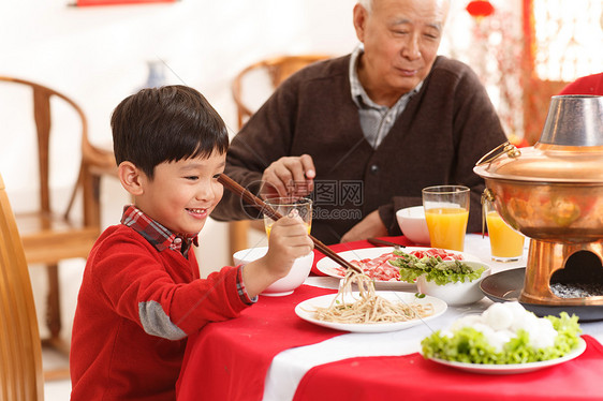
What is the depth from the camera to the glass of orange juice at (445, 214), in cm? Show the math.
Opposite edges: (445, 185), (445, 249)
Actual size across the view ≈ 9.7 cm
Size in pixels = 249 − 185 = 64 px
Focal length ≈ 1490 px
Distance = focal length × actual size ÷ size in pixels = 1490 × 9.7 ÷ 64 = 225.8 cm
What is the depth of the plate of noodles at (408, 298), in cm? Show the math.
Opposite edges: (294, 311), (446, 311)
Actual size across the view ≈ 19.3 cm
Size in pixels = 446 − 294 = 152 px
Distance = focal length × actual size ÷ size in pixels = 1490 × 19.3 ÷ 152 = 189.2 cm
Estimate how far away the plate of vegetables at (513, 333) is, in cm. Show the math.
Opposite edges: (420, 342), (581, 333)
Actual size across the view ≈ 18.7 cm
Size in pixels = √((581 − 420)² + (342 − 333)²) = 161 px
Distance = focal length × actual size ÷ size in pixels = 1490 × 18.7 ÷ 161 = 173.1 cm
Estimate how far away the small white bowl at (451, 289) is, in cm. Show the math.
Opposite edges: (418, 291), (489, 267)
Actual size across the view ≈ 9.9 cm
Size in pixels = √((489 − 418)² + (291 − 267)²) = 75 px
Distance = focal length × actual size ÷ size in pixels = 1490 × 9.9 ÷ 75 = 196.7 cm
